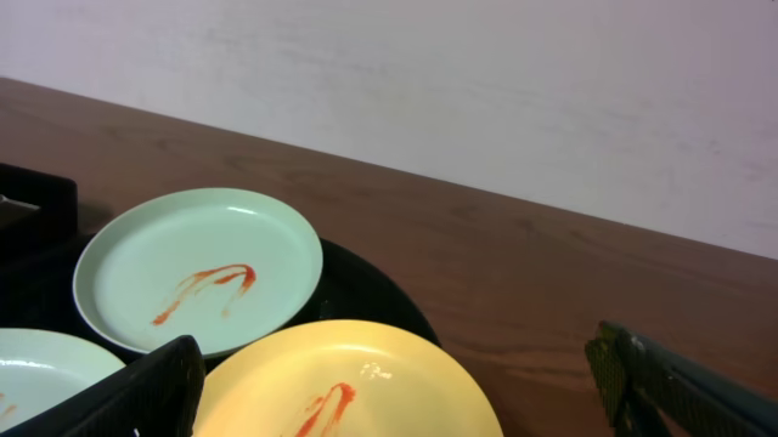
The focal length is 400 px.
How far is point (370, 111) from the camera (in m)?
0.587
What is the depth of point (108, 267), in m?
0.348
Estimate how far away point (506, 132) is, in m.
0.559
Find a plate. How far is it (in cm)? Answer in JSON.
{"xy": [198, 267], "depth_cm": 36.0}
